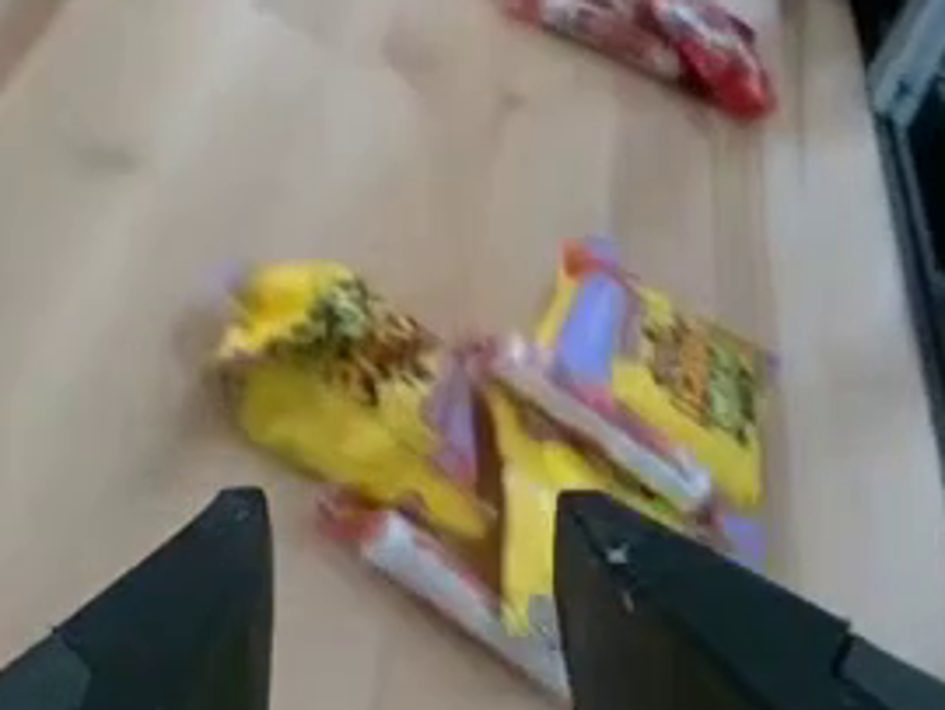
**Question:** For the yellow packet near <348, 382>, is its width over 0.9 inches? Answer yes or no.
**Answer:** yes

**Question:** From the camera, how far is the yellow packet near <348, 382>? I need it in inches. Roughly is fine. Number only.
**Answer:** 10

